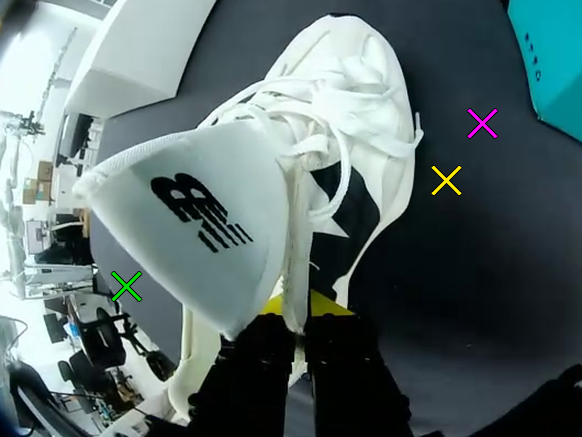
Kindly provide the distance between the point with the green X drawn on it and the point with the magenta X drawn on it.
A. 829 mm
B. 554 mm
B
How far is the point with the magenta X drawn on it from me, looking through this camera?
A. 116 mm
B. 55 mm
A
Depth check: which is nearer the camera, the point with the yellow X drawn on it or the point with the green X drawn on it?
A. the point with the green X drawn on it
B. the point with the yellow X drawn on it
B
